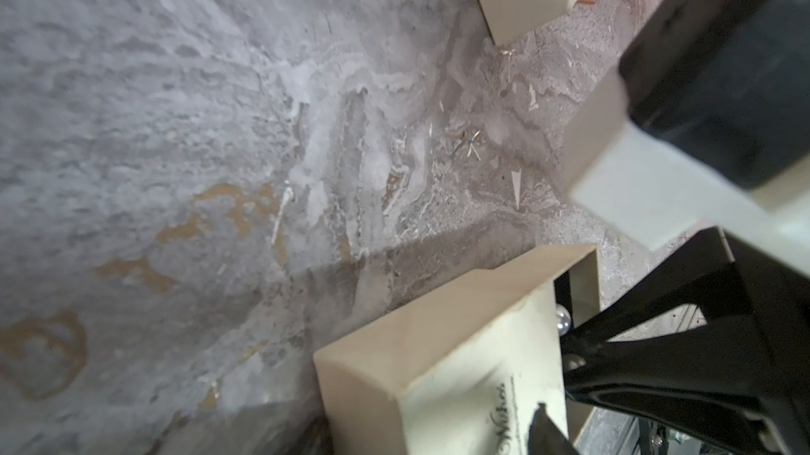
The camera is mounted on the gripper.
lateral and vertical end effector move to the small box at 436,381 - 1 millimetre to the right, 27 millimetres up
